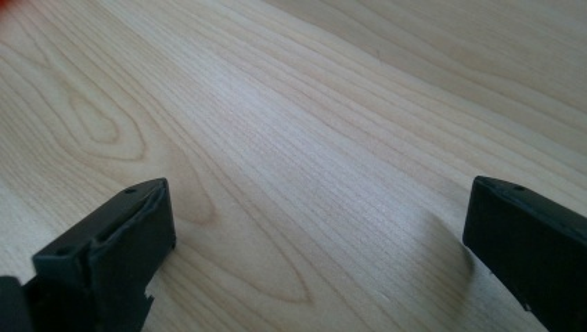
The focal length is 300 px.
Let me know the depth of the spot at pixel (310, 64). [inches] 5.2in
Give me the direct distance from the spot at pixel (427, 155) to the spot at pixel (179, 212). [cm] 9.2cm
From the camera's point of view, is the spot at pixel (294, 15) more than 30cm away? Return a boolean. False
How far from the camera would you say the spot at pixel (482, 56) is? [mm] 137mm
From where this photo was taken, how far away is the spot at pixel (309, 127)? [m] 0.118m
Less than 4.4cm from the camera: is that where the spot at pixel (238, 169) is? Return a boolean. False
